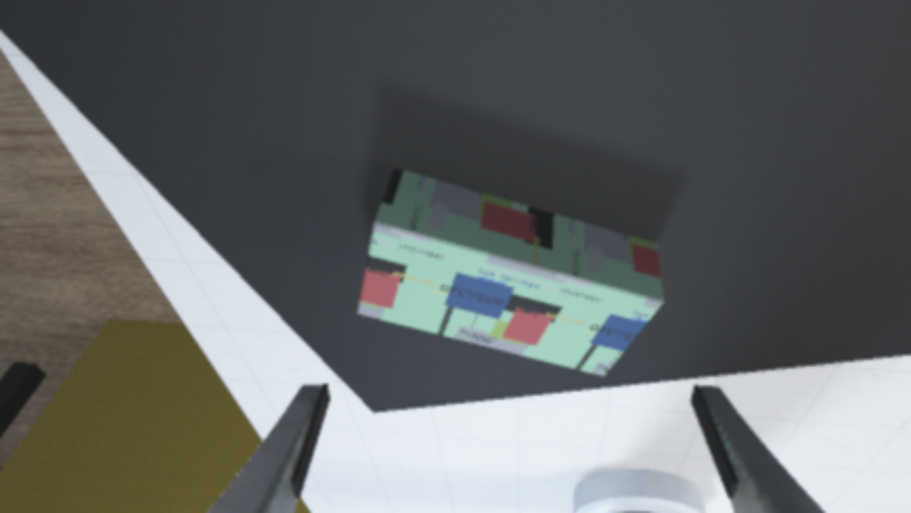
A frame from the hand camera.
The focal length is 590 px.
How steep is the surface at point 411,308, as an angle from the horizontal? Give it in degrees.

about 0°

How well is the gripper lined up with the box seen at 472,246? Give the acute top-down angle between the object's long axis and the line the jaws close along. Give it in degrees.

about 15°

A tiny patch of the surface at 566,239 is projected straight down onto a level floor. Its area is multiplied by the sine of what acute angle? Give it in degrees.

about 0°

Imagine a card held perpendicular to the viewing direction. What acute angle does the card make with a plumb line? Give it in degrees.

about 43°

